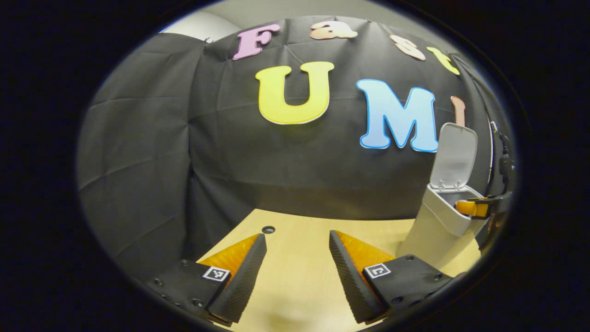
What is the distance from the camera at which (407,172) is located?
1.530 ft

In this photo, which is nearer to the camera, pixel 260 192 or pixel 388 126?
pixel 388 126

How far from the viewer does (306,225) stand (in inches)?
25.07

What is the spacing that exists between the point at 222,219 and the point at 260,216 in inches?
14.84

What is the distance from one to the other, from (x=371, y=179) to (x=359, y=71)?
0.508m

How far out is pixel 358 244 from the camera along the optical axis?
0.351 feet

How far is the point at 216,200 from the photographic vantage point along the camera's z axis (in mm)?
829

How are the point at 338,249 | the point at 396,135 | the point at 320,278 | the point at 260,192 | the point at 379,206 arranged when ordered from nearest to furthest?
the point at 338,249 < the point at 320,278 < the point at 396,135 < the point at 379,206 < the point at 260,192

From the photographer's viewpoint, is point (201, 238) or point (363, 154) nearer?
point (363, 154)

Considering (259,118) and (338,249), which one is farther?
(259,118)

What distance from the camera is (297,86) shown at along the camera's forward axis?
1.750ft

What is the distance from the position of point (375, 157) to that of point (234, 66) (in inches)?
35.39

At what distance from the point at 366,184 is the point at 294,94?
0.522 metres

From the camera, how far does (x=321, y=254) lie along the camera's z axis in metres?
0.452

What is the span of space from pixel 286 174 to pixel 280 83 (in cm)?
46.8

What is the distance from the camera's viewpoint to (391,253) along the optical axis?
1.276ft

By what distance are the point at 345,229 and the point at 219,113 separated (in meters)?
0.912

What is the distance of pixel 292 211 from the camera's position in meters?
0.704

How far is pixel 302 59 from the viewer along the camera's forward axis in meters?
0.482

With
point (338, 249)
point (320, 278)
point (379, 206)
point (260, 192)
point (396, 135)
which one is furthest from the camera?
point (260, 192)

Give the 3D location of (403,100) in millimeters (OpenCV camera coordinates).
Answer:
(417, -308, 396)

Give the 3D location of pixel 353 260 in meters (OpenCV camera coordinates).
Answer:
(0.044, 0.077, 0.085)

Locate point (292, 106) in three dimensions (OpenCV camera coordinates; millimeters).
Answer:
(-15, -295, 554)
